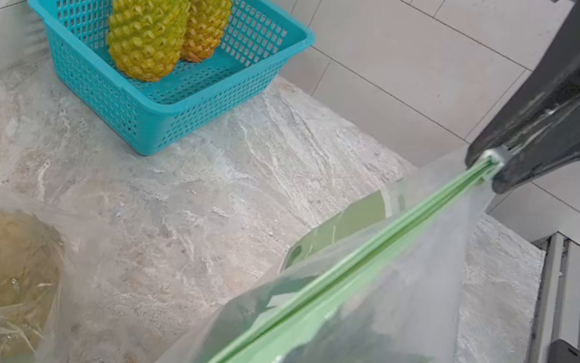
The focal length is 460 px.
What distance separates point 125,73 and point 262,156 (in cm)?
22.9

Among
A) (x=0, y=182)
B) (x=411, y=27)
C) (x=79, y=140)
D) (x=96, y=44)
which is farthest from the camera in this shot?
(x=411, y=27)

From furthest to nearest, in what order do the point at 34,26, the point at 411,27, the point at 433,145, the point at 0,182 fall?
the point at 433,145 > the point at 411,27 > the point at 34,26 > the point at 0,182

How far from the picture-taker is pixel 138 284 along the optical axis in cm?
43.1

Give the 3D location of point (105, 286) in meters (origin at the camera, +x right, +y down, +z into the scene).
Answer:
(-0.179, 0.097, 0.413)

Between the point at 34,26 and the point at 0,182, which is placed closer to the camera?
the point at 0,182

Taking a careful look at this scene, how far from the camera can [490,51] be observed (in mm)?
732

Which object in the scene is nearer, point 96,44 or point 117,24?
point 117,24

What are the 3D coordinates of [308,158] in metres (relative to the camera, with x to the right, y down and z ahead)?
(0.018, -0.030, 0.680)

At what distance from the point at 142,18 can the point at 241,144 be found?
207mm

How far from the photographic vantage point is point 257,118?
2.270ft

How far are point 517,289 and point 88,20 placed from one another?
2.164 ft

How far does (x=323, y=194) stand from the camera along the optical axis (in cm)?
64.3

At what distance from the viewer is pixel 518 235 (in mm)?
821

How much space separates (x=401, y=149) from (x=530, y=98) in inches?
25.14

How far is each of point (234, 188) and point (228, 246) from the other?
86 millimetres

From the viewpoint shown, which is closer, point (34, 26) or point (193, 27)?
point (34, 26)

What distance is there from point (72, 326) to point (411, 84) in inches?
24.17

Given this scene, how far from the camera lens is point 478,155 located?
0.198 meters

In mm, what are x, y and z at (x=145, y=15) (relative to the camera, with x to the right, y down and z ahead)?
(-188, -200, 561)

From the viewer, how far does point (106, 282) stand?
416 mm

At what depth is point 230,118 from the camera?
666mm

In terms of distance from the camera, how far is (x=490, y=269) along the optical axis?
0.682 meters
